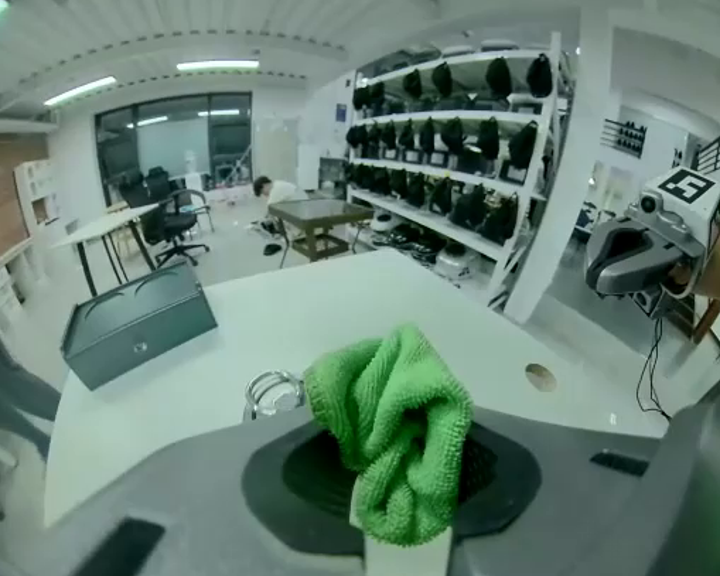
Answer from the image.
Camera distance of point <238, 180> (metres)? 4.392 m.
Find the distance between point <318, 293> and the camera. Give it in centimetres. 43.1 cm.
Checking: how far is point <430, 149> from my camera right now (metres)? 1.394 m.
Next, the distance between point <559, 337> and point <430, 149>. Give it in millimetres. 1885 mm.
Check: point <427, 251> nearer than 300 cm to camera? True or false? True.
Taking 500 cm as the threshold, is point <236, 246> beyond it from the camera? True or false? False.
